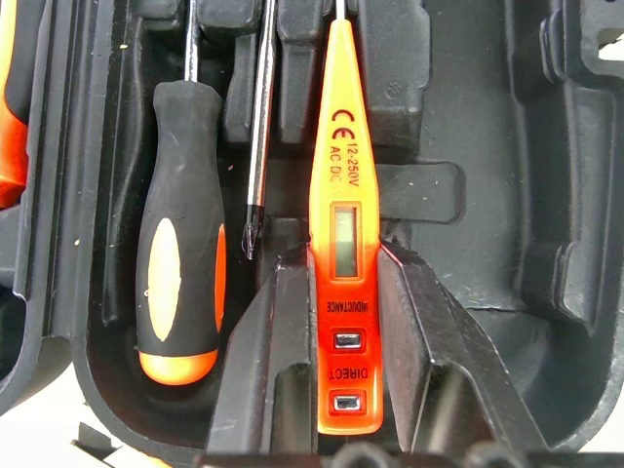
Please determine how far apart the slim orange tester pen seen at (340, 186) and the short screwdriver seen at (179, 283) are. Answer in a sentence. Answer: A string stretched from the slim orange tester pen seen at (340, 186) to the short screwdriver seen at (179, 283) would measure 0.049 m.
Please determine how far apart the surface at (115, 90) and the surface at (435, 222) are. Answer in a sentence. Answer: A string stretched from the surface at (115, 90) to the surface at (435, 222) would measure 0.102 m.
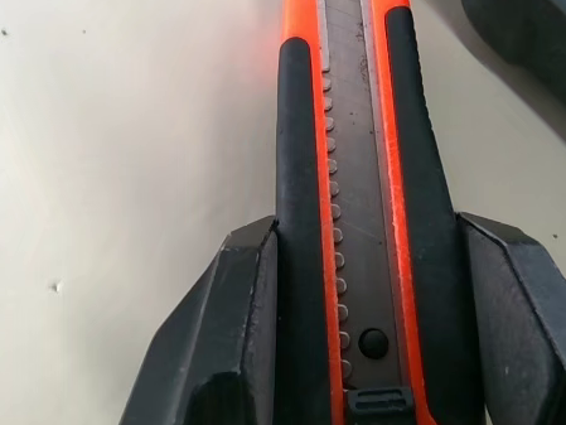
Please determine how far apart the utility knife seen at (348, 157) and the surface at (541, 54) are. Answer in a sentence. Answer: A string stretched from the utility knife seen at (348, 157) to the surface at (541, 54) would measure 0.047 m.
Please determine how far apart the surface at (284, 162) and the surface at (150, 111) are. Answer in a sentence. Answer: A string stretched from the surface at (284, 162) to the surface at (150, 111) would measure 0.038 m.
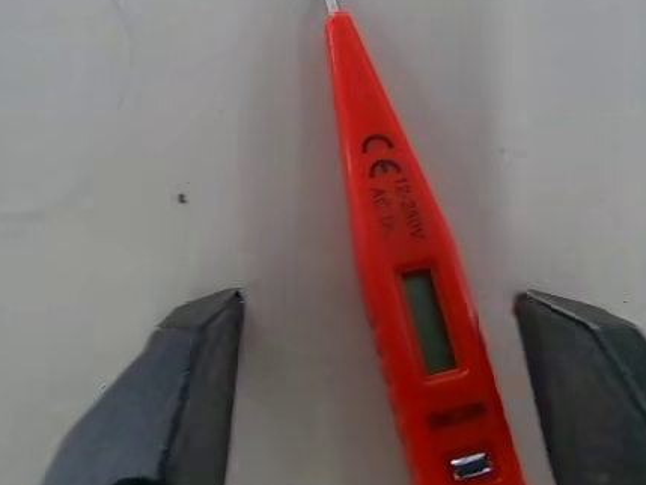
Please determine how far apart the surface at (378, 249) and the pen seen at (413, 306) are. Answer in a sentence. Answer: A string stretched from the surface at (378, 249) to the pen seen at (413, 306) would measure 0.011 m.
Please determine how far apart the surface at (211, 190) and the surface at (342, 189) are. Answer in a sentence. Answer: A string stretched from the surface at (211, 190) to the surface at (342, 189) would measure 0.023 m.
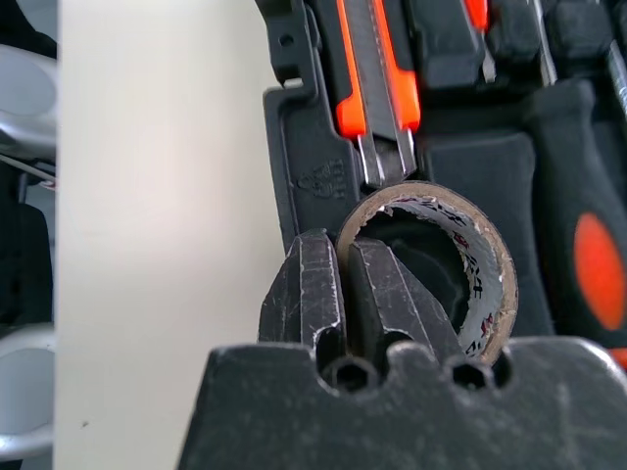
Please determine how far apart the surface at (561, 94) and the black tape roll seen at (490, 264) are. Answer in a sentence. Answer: A string stretched from the surface at (561, 94) to the black tape roll seen at (490, 264) would measure 0.067 m.
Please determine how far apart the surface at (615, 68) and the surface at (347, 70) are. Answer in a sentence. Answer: A string stretched from the surface at (615, 68) to the surface at (347, 70) would measure 0.088 m.
